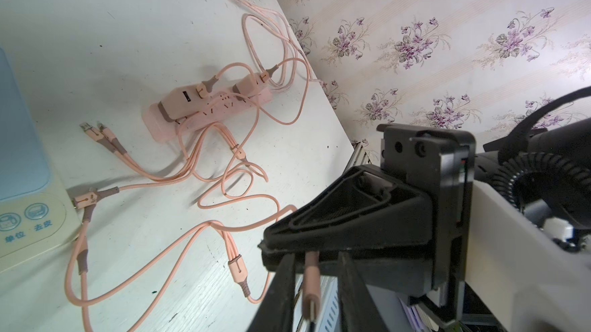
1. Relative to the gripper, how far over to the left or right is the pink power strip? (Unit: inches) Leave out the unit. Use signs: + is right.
-5.8
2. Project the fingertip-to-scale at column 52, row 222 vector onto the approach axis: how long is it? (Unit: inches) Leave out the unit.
3.0
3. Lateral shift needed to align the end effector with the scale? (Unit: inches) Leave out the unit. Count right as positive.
-8.8
